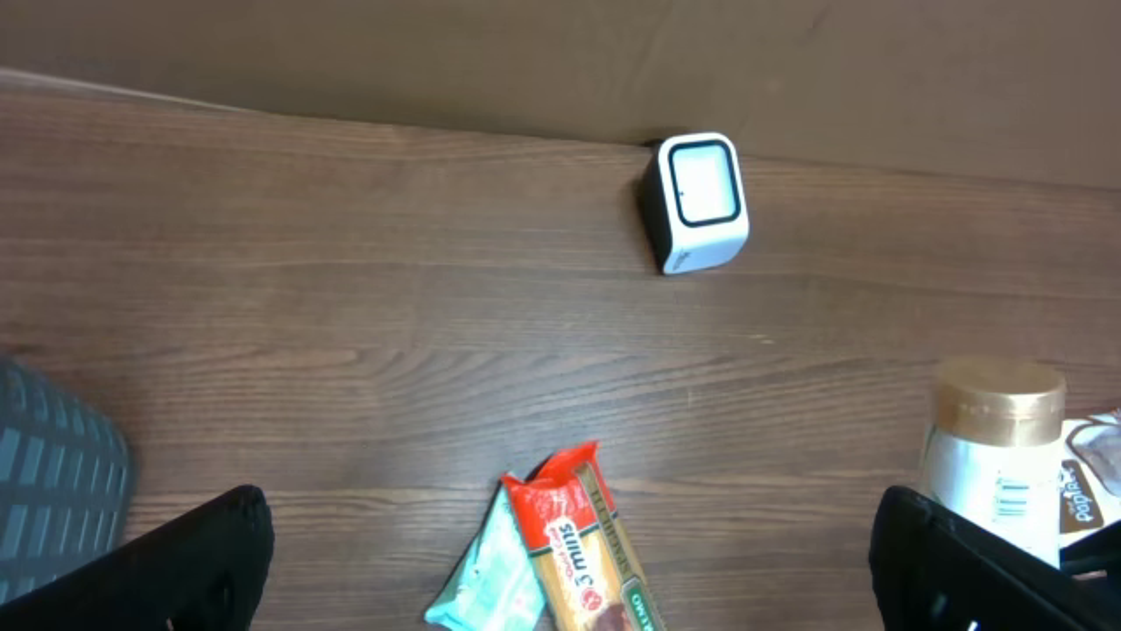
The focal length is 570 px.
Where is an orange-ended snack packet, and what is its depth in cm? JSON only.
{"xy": [578, 544], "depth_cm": 47.5}
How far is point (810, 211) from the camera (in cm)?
69.0
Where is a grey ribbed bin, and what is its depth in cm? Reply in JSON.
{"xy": [63, 453], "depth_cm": 34.3}
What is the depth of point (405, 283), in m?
0.554
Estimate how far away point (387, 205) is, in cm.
58.0
